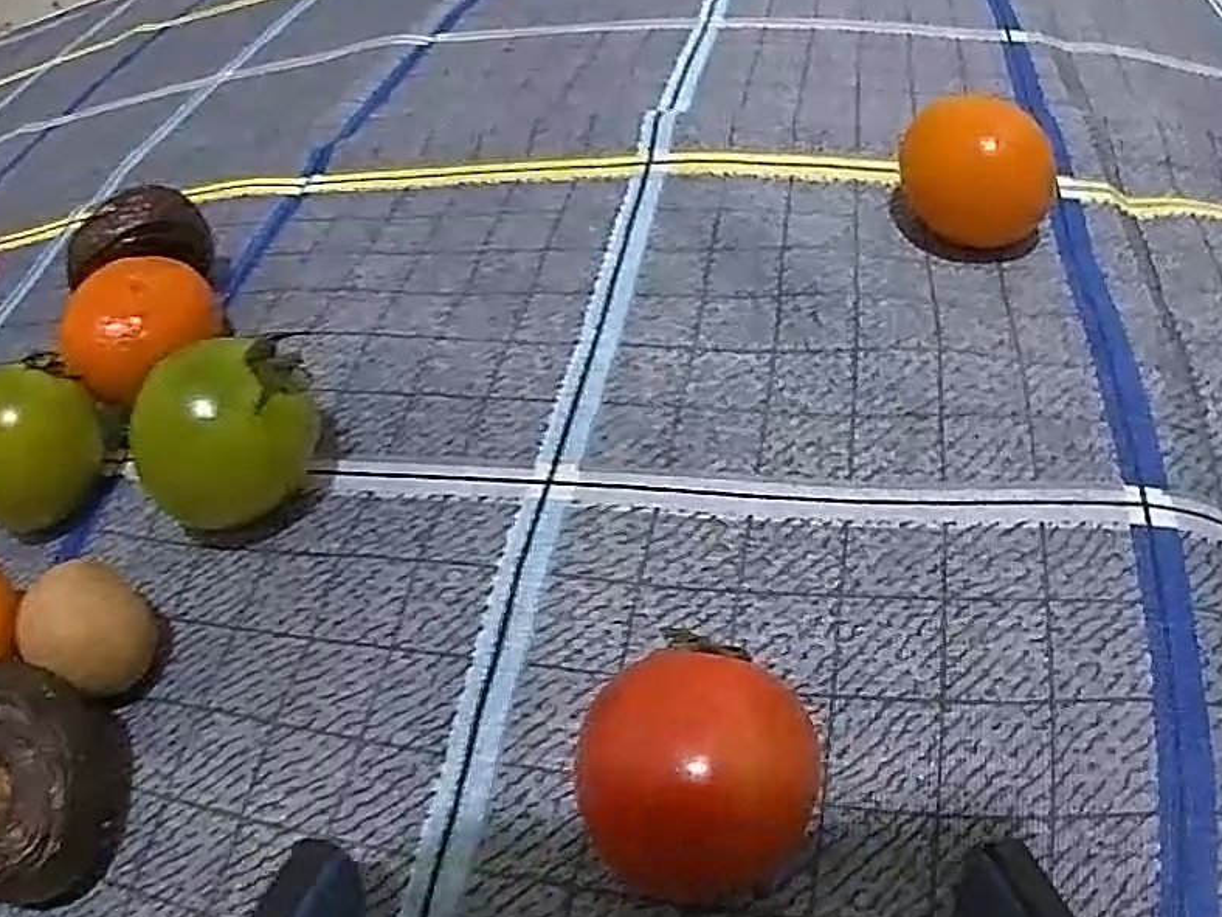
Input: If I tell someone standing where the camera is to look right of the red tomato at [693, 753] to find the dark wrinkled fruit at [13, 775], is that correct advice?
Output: No
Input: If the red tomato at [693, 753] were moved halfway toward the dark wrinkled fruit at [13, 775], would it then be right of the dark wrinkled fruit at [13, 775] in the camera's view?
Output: Yes
